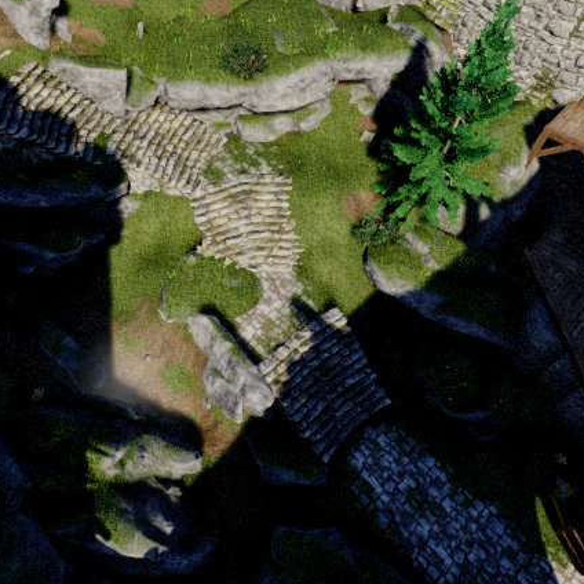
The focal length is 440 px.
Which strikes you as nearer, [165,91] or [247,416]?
[247,416]

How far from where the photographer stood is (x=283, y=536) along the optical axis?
1438cm

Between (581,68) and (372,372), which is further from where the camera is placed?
(581,68)

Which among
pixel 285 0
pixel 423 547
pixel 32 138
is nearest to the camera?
pixel 32 138

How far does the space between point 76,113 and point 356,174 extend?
1158 cm

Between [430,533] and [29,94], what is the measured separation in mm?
21153

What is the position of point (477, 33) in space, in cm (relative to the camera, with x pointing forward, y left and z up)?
(2014, -806, 1153)

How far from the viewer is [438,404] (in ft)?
57.1

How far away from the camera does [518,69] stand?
20119mm

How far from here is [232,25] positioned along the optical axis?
1930 cm

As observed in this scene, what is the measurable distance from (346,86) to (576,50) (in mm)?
9067

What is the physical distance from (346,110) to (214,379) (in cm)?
1275

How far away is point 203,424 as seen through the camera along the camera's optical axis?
1664cm

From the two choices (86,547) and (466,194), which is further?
(466,194)

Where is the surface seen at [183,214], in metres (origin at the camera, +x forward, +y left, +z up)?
(17.70, 4.58, 3.25)

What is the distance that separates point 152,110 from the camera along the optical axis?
17.8 metres

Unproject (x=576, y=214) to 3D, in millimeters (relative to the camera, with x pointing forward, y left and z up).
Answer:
(19127, -11176, 3202)

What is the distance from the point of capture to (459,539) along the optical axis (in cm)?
1591

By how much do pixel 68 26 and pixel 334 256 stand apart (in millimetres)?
14362

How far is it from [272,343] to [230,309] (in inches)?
80.8

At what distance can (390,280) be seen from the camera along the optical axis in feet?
58.4

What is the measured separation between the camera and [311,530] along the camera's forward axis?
14.7m

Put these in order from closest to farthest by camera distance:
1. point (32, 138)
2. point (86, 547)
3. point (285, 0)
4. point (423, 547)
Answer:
point (86, 547), point (32, 138), point (423, 547), point (285, 0)
